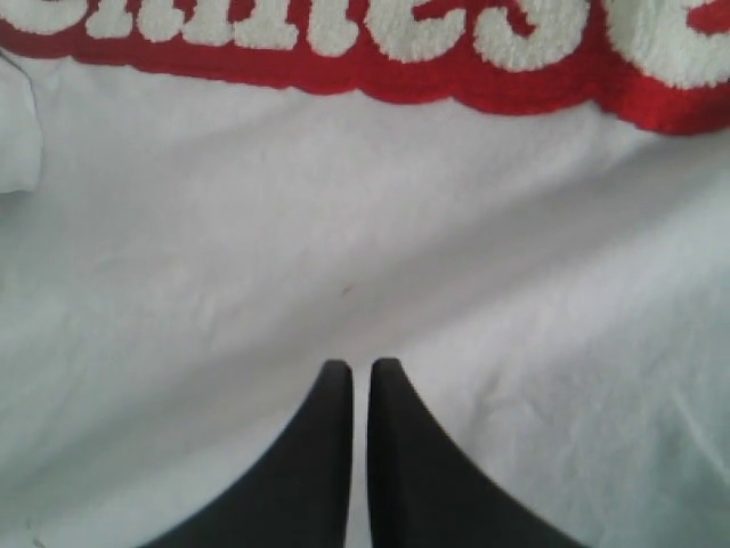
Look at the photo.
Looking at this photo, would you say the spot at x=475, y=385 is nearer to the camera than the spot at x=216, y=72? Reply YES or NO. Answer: YES.
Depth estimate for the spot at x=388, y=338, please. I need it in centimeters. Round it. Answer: Approximately 18 cm.
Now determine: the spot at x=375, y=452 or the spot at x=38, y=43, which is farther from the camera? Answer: The spot at x=38, y=43.
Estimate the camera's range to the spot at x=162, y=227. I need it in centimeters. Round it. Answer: Approximately 22 cm.
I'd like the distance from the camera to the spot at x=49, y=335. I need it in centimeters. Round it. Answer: Approximately 24 cm.
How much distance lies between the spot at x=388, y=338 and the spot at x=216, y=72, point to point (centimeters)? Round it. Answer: Approximately 12 cm.
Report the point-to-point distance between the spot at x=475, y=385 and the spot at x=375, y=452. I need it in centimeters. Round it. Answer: Approximately 7 cm.
